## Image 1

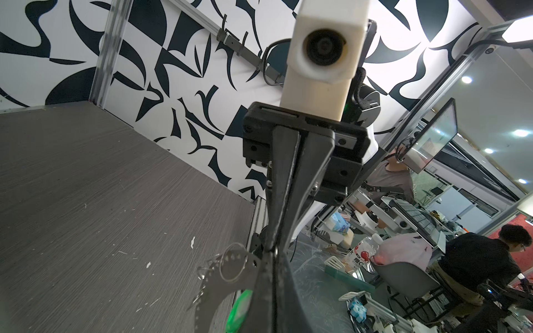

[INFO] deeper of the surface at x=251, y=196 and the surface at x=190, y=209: the surface at x=251, y=196
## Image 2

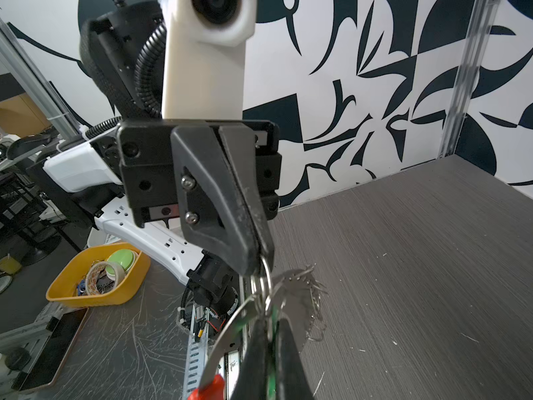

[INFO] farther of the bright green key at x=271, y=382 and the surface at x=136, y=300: the surface at x=136, y=300
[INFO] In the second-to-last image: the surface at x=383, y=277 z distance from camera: 49.6 in
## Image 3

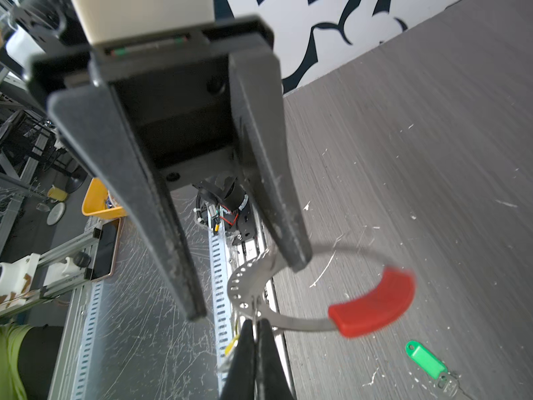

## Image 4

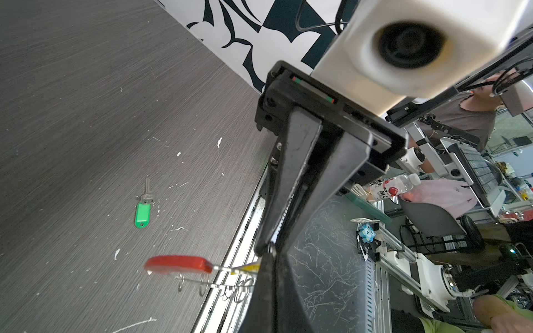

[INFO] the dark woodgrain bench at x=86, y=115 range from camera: 14.8 in
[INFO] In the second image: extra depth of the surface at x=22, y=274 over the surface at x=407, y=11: 63.2 in
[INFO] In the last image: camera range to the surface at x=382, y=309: 23.4 in
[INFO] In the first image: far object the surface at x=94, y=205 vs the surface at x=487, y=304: the surface at x=487, y=304
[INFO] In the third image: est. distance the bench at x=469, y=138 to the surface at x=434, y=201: 5.0 in
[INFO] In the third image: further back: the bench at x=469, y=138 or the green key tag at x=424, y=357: the bench
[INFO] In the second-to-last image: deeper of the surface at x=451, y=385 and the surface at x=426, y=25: the surface at x=426, y=25
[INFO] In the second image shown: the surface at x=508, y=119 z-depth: 21.9 in
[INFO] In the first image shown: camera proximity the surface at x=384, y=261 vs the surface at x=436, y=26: the surface at x=436, y=26
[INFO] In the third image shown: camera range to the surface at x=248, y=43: 3.5 in
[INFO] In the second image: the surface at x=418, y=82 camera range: 24.5 in
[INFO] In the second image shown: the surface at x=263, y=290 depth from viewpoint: 3.4 in
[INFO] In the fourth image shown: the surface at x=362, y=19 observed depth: 2.6 in
